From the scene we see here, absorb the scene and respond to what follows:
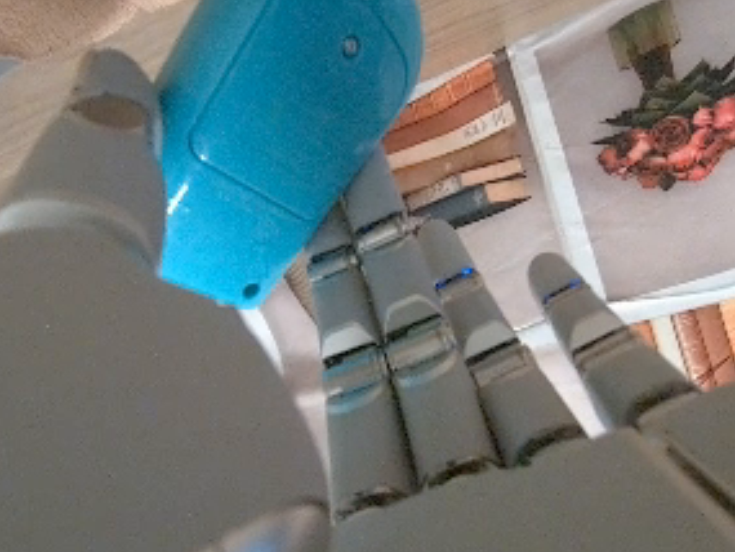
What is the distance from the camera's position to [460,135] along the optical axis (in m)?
0.47

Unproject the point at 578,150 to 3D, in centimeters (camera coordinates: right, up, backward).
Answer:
(15.5, 8.3, -42.7)

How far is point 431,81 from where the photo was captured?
47.3 cm

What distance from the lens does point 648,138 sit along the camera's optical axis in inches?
15.94

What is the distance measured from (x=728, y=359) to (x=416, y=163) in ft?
0.87

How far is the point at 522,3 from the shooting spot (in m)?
0.38

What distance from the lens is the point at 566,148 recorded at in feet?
1.42

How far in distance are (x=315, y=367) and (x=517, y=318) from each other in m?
0.21

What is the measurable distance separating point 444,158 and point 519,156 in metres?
0.06

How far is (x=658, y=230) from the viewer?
15.90 inches

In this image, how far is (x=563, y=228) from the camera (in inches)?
17.05

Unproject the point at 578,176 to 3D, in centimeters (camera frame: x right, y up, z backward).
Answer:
(15.5, 6.6, -42.8)

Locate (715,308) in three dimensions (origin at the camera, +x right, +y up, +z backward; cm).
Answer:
(23.7, -2.1, -38.9)

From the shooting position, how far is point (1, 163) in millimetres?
424

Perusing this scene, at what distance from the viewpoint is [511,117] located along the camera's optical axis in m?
0.45
